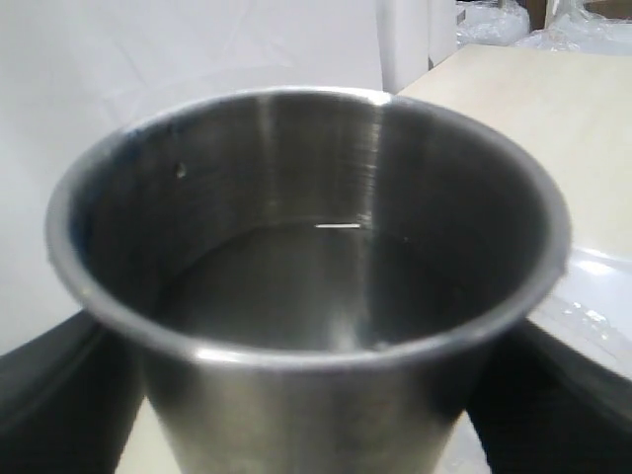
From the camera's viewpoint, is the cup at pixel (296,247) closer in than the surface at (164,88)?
Yes
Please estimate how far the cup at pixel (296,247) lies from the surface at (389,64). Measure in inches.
roughly 27.8 in
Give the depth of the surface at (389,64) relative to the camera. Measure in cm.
I'd say 79.7 cm.
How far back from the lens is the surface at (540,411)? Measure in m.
0.085 m or so.
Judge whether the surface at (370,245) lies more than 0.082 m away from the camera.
Yes
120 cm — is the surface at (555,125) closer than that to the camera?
Yes
